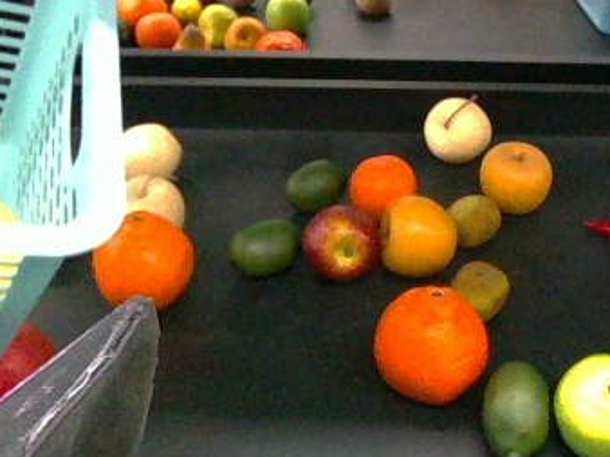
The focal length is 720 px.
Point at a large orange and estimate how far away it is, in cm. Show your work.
Pixel: (432, 344)
Edges: (392, 301), (467, 388)
Span in pixels = √((467 - 392)² + (388 - 301)²) = 115 px
Physical span ≈ 9.6 cm
Distance = focal length · physical span / span in pixels = 720 · 9.6 / 115 = 60.1 cm
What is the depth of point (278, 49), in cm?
109.4
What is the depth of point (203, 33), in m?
1.200
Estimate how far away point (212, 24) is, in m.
1.273
